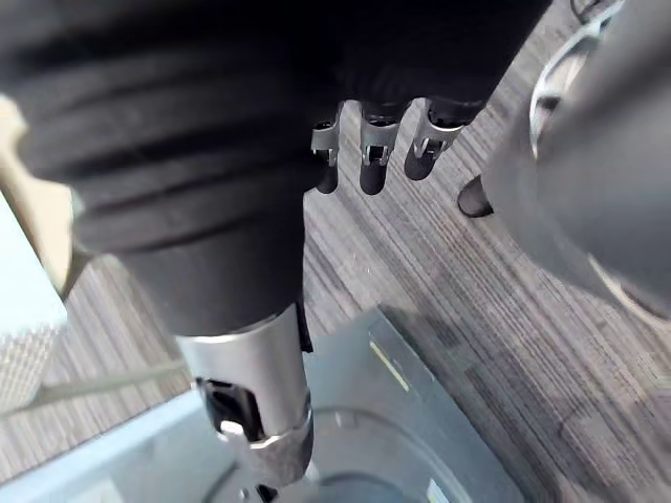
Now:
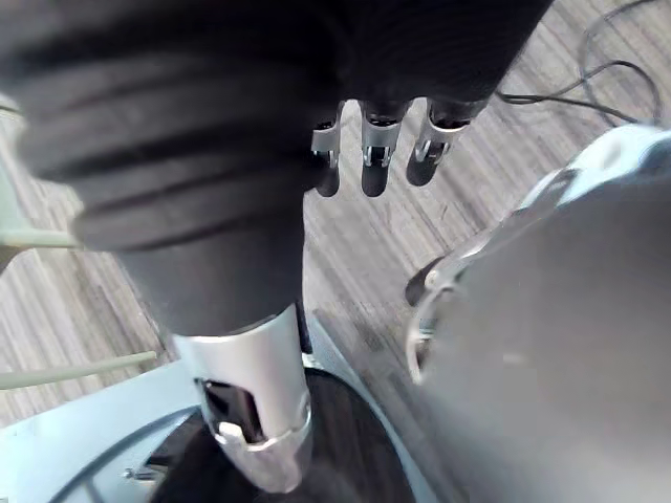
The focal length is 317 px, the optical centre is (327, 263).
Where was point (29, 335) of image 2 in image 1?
[84, 342]
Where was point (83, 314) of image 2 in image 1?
[136, 319]
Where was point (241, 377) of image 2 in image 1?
on the gripper
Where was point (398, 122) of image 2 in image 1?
on the gripper
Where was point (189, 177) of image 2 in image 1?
on the gripper
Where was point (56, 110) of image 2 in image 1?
on the gripper
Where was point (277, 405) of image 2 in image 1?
on the gripper
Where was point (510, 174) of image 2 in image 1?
hidden
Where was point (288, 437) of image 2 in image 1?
on the gripper
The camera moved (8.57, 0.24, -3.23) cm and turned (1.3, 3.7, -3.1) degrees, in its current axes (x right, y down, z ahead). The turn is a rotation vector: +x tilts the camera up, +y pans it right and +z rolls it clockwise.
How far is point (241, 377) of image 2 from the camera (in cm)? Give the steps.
Same point in image 1: it moves with the camera, so can't triangulate
Estimated depth ≈ 6.2 cm
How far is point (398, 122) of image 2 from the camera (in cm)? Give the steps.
Same point in image 1: it moves with the camera, so can't triangulate
Estimated depth ≈ 15.0 cm
